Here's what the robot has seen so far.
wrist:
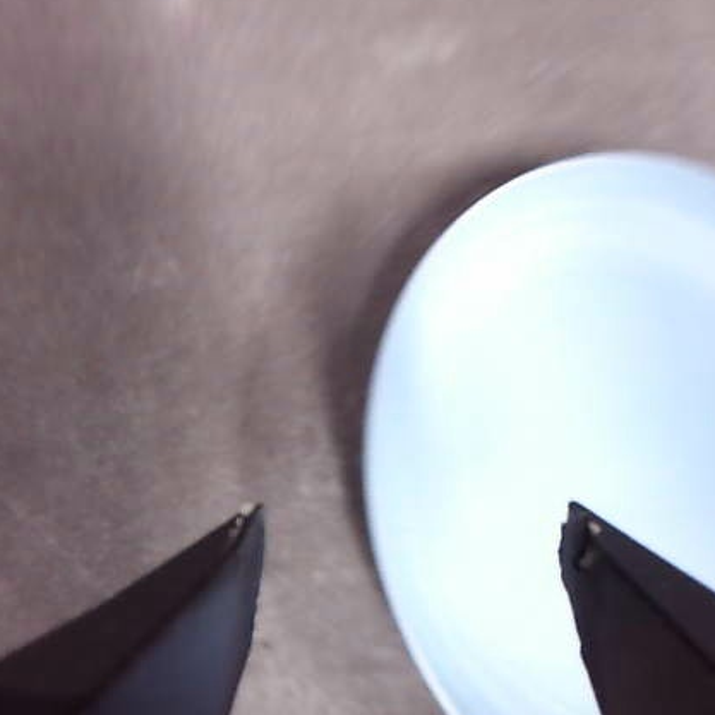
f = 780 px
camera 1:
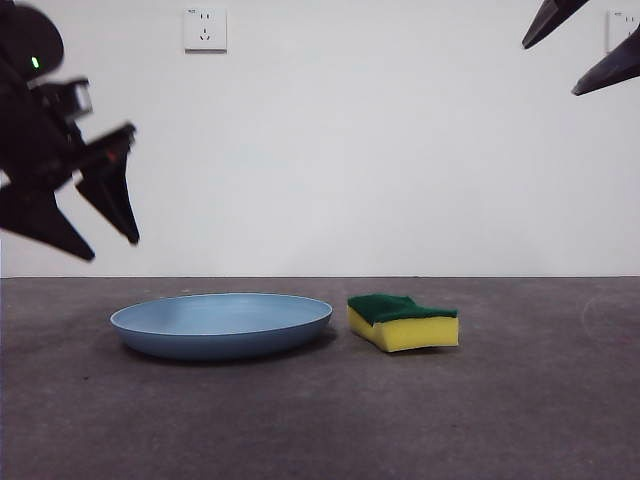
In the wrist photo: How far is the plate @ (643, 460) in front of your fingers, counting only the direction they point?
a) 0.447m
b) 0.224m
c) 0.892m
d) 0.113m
d

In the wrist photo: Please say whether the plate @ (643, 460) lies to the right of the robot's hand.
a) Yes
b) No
a

